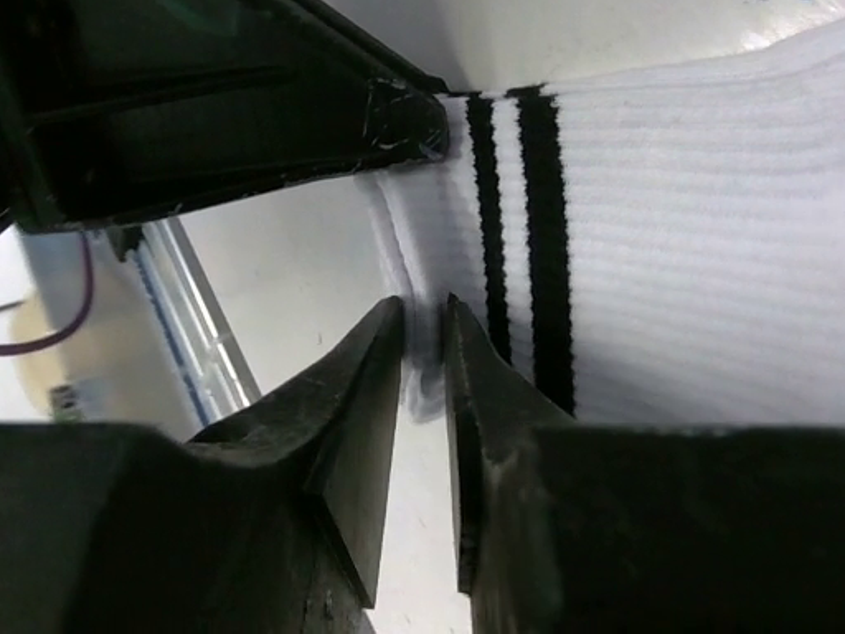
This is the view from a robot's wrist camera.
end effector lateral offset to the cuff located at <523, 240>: 22 millimetres to the right
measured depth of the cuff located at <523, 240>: 143 millimetres
